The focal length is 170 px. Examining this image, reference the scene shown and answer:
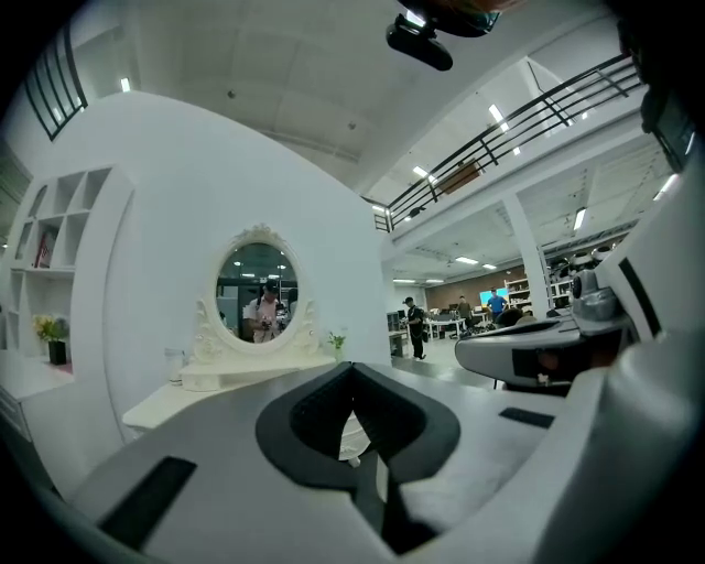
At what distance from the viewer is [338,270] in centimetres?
110.9

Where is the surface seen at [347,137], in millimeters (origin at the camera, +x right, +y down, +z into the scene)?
(-89, -4024, 3744)

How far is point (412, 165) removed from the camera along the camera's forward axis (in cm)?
436.7

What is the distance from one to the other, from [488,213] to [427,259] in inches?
85.65

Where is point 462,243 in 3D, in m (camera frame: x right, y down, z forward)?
(2.748, -0.939, 3.604)

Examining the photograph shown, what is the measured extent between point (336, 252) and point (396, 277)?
12.829 feet

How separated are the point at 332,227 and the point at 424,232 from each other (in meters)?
2.66

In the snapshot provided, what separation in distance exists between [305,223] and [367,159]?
4800mm

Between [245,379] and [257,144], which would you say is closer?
[245,379]

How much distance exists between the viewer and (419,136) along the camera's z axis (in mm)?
3411

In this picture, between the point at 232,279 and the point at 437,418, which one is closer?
the point at 437,418

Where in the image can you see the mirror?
(256, 291)

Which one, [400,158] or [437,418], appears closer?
[437,418]

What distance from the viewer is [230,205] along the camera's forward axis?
2.681 ft

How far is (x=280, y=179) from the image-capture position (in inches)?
40.35

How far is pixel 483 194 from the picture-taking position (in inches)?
77.59

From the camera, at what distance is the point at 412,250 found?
12.706 feet

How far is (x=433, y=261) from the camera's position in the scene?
440.9 centimetres
